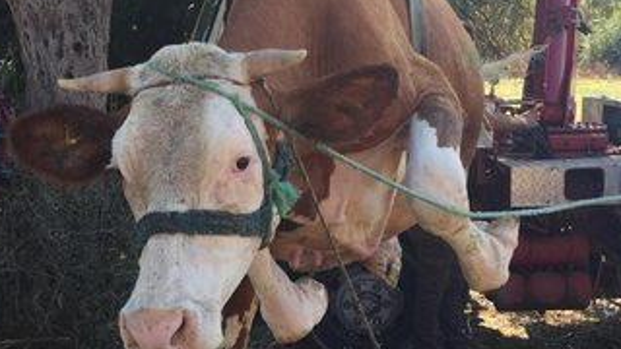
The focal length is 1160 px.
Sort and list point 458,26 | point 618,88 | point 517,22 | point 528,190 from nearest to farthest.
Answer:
point 458,26, point 528,190, point 517,22, point 618,88

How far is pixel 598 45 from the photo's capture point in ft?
161

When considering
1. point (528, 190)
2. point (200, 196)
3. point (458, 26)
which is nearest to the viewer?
point (200, 196)

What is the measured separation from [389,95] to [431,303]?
3.78m

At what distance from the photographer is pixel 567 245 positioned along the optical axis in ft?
24.2

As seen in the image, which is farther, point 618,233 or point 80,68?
point 618,233

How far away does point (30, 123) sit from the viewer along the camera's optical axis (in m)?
3.35

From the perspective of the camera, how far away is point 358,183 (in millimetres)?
3893

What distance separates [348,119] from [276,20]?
55cm

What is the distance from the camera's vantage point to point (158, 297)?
2.72m

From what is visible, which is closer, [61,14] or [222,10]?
[222,10]

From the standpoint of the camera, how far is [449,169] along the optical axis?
391cm

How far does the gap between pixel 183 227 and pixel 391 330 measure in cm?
469

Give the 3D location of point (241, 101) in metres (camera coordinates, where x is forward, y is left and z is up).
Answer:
(3.01, 0.18, 0.19)

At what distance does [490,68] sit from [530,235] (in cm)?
176

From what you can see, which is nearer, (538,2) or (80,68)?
(80,68)

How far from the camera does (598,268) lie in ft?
25.2

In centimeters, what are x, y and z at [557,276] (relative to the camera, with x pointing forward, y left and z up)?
(739, -156, -65)

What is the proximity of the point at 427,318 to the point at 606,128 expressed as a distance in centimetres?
200

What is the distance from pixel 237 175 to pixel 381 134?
2.61 ft

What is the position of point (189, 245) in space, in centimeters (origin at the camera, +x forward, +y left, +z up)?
(286, 30, -18)

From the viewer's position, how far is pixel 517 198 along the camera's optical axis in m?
6.97

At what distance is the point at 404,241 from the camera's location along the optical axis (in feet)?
24.1
